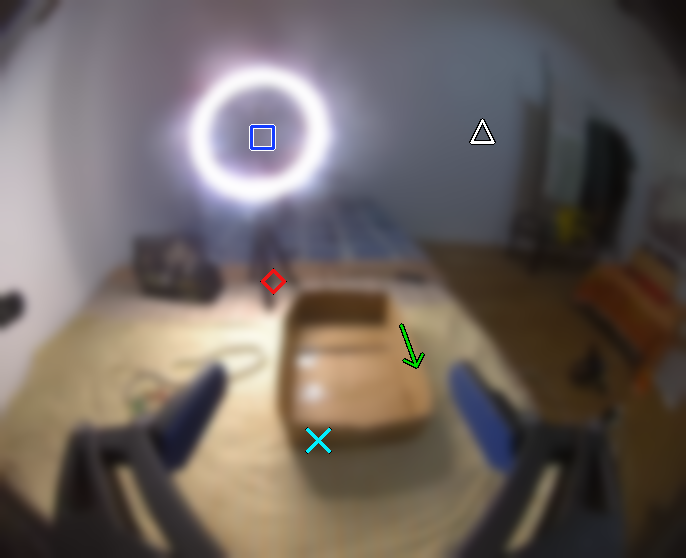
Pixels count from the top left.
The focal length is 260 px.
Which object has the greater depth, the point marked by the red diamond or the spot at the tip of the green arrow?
Between the point marked by the red diamond and the spot at the tip of the green arrow, the greater distance from the camera belongs to the point marked by the red diamond.

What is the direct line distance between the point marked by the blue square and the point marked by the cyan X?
A string stretched from the point marked by the blue square to the point marked by the cyan X would measure 48 cm.

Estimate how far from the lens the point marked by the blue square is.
Relative to the camera, the point marked by the blue square sits at a depth of 41 cm.

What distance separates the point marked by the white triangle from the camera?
The depth of the point marked by the white triangle is 147 cm.

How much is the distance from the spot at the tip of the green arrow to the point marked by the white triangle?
The real-world distance between the spot at the tip of the green arrow and the point marked by the white triangle is approximately 193 cm.

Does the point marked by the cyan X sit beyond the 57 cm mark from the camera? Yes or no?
No

